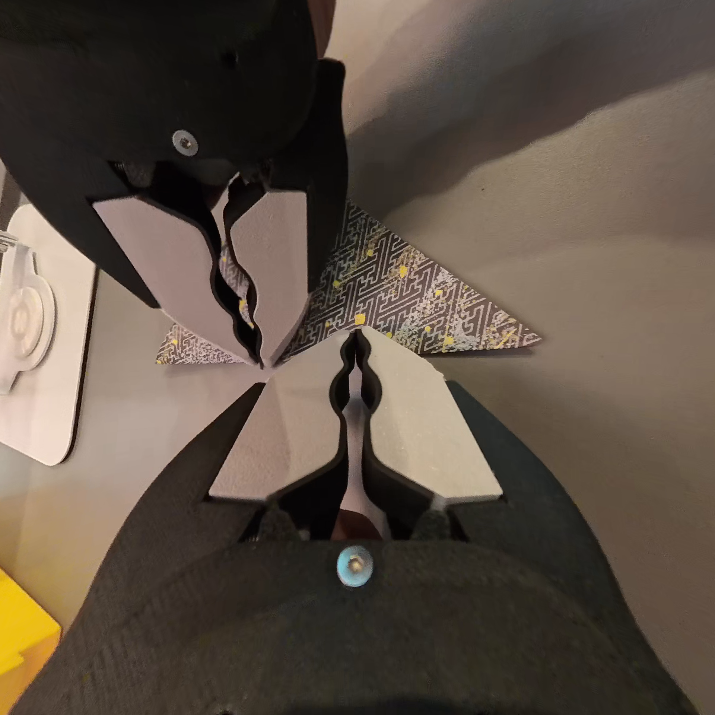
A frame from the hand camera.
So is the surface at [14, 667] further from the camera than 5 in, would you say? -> yes
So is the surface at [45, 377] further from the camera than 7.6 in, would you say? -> yes
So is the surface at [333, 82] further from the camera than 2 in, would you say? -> yes
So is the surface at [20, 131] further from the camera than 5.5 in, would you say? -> no
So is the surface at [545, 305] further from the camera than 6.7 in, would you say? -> no
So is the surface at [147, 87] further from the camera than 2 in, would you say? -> yes
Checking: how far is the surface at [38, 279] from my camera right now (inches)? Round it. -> 10
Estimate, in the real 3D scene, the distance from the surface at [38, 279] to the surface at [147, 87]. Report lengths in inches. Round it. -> 12
